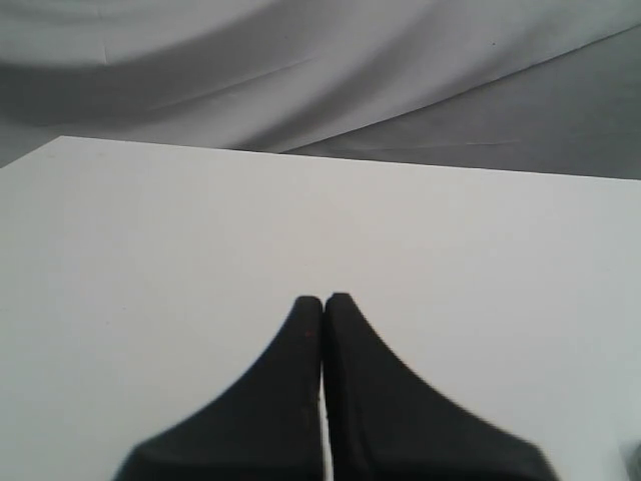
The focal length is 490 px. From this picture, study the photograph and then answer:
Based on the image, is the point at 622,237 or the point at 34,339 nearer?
the point at 34,339

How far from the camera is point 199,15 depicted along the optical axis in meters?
1.036

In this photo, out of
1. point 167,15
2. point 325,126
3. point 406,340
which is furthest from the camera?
point 325,126

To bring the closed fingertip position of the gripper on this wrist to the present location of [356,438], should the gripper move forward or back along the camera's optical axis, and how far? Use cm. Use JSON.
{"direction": "back", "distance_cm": 5.6}

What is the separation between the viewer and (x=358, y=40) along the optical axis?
3.390 ft

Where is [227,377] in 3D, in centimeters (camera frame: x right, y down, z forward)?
(-6.5, 11.4, 35.5)

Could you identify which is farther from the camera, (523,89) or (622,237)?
(523,89)

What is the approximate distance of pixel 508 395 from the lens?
1.099 feet

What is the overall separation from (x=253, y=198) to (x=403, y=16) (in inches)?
23.64

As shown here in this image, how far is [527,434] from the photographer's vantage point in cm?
30.9

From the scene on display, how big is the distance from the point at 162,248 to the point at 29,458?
0.235m

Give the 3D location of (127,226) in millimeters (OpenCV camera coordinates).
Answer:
(-210, 10, 545)

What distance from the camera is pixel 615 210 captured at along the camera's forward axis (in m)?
0.558

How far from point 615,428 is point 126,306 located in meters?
0.373

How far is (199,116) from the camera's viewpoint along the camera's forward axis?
119.9 centimetres

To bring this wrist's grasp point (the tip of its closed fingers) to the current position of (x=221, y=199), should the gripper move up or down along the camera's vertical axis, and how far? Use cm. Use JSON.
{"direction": "up", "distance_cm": 5.4}

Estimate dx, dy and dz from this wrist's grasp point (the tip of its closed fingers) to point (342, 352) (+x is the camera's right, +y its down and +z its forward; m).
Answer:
(0.002, -0.008, -0.031)

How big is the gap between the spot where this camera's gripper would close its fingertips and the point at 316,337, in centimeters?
2.7

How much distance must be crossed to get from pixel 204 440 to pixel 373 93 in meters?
1.123

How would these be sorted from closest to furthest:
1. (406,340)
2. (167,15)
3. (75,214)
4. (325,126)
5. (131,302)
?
1. (406,340)
2. (131,302)
3. (75,214)
4. (167,15)
5. (325,126)

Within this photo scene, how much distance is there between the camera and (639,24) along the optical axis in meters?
1.003

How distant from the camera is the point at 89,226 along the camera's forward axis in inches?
21.45

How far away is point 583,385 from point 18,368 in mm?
402

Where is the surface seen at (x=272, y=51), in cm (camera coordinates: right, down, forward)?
(-10.0, -36.2, 107.5)

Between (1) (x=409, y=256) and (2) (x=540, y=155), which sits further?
(2) (x=540, y=155)

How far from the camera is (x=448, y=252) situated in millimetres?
495

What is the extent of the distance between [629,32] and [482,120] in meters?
0.326
